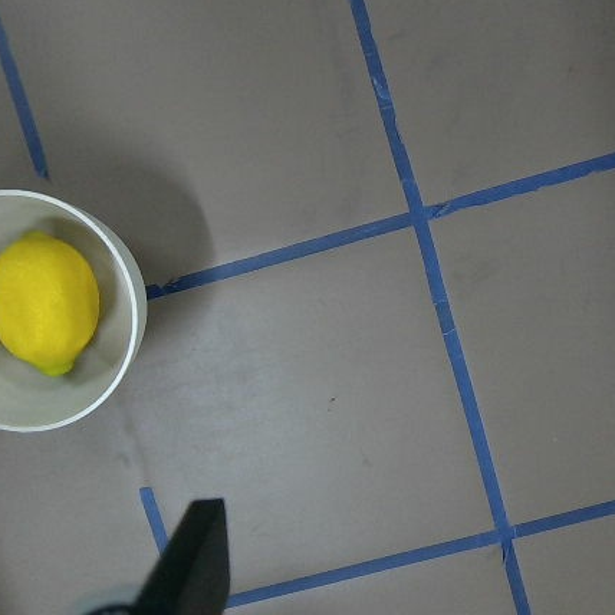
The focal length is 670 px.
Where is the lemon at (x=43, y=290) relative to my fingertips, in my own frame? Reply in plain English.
The lemon at (x=43, y=290) is 0.223 metres to the left, 0.015 metres up and 0.265 metres forward.

